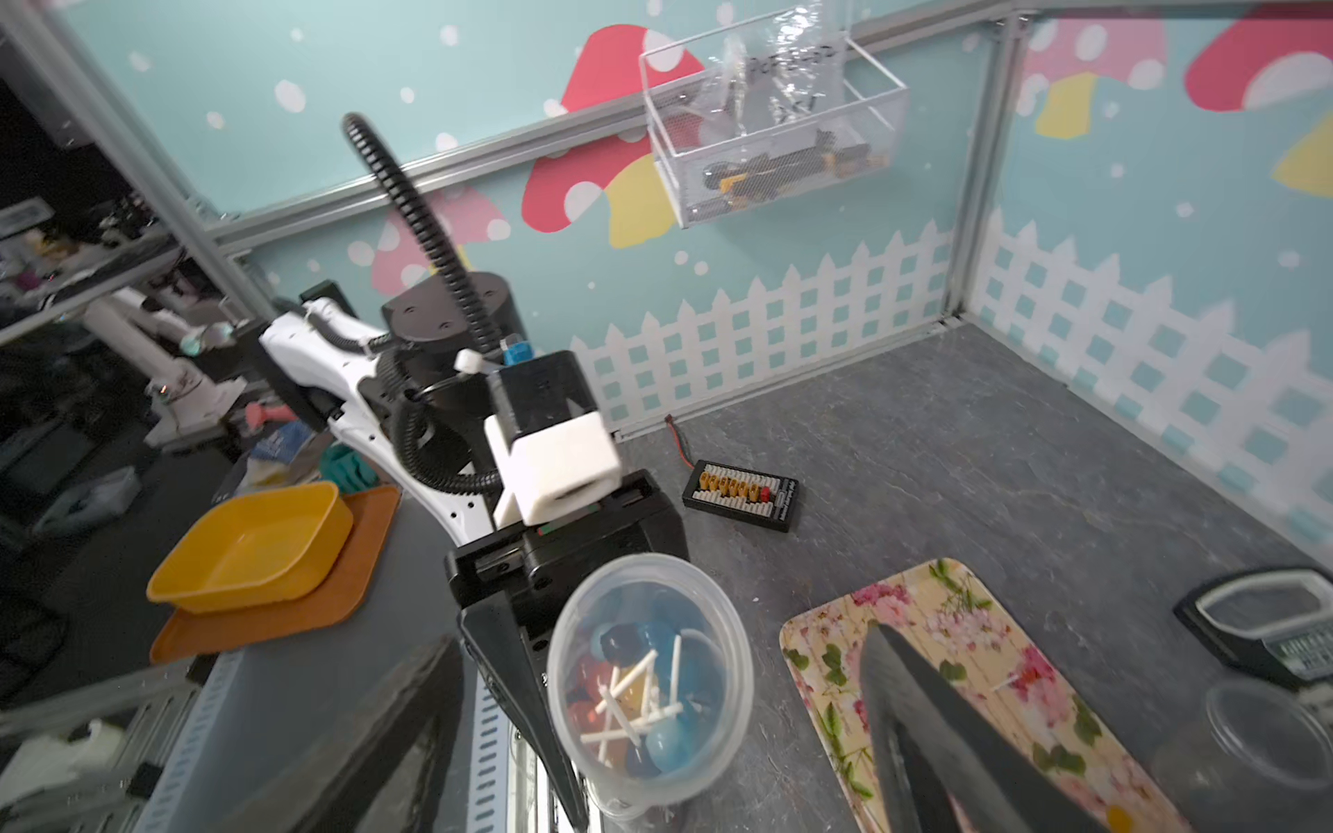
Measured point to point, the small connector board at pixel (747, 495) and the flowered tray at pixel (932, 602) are 22.6 centimeters apart.
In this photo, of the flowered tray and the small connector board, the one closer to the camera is the flowered tray.
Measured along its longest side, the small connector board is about 14.5 centimeters.
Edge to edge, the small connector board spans 6.8 centimeters.
